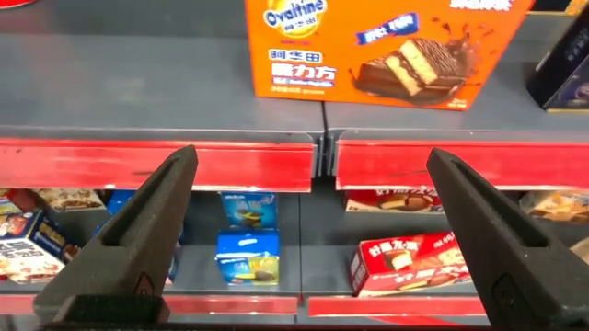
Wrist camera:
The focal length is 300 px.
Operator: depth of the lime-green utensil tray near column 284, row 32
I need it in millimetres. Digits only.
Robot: Not in frame
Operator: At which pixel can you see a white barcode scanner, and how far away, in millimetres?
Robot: White barcode scanner not visible
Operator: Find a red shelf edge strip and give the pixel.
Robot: column 230, row 165
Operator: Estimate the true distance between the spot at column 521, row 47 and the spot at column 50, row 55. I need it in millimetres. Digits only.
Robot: 472
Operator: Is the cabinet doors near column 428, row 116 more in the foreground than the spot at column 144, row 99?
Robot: No cabinet doors visible
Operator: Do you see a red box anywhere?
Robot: Yes
